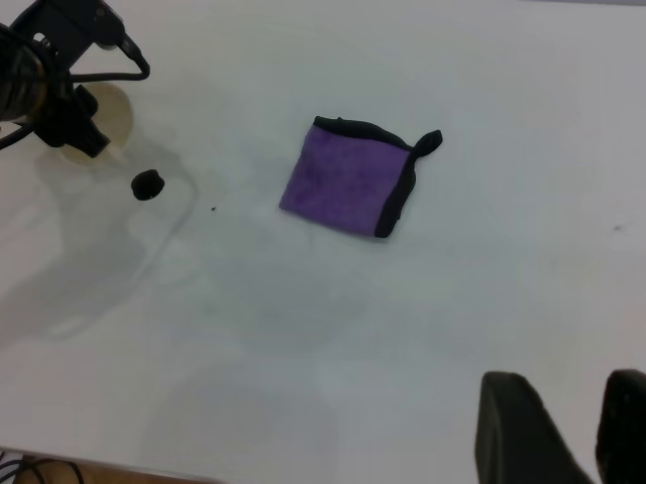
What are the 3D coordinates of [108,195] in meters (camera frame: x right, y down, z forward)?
(-0.205, -0.051, 0.607)

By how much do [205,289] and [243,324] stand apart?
0.050 metres

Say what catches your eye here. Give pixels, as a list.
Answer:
- cup [106,125]

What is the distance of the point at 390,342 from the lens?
1.668 ft

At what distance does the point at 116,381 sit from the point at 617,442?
1.473 feet

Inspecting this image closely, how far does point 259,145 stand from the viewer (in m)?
0.628

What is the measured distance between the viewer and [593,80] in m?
0.648

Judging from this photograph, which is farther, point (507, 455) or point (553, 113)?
point (553, 113)

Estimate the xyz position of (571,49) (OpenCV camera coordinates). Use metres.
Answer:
(0.276, -0.215, 0.673)

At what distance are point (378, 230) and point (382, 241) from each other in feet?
0.038

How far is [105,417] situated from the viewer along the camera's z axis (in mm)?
490

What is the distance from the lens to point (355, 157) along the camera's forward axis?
0.608 meters

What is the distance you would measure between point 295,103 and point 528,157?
0.803 feet

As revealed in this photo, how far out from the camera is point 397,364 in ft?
1.635

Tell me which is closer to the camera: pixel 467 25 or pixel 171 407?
pixel 171 407

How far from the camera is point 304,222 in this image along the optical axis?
57.6cm

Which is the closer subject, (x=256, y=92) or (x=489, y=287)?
(x=489, y=287)

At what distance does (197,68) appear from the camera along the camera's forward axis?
27.31 inches
